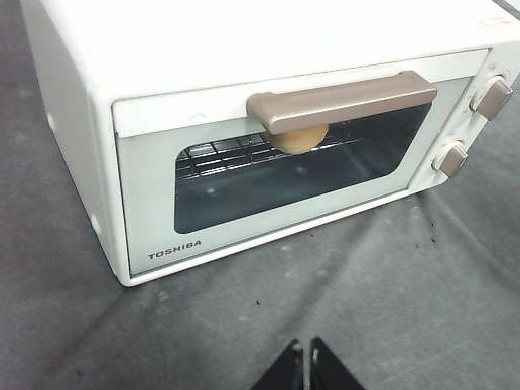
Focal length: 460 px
sideways move needed to align with the handle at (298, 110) (cm)?

Left: 0.5 cm.

Vertical misalignment, gripper frame, to the handle: how much and which way (cm)?

Up: 5.1 cm.

How far ahead of the fingertips, in the direction they point, is the handle (cm)?

Approx. 16.0 cm.

